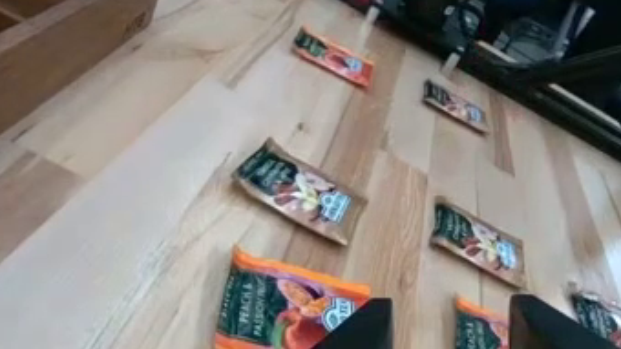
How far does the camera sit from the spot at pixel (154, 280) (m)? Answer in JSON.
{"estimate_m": 0.267}

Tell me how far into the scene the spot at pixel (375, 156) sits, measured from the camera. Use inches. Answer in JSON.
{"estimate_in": 17.6}

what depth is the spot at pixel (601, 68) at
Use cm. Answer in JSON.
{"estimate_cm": 68.9}

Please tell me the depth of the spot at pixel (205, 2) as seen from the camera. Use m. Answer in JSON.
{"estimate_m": 0.532}

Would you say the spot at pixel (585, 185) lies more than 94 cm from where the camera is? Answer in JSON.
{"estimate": false}

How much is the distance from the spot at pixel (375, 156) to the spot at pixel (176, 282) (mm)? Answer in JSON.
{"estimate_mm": 215}

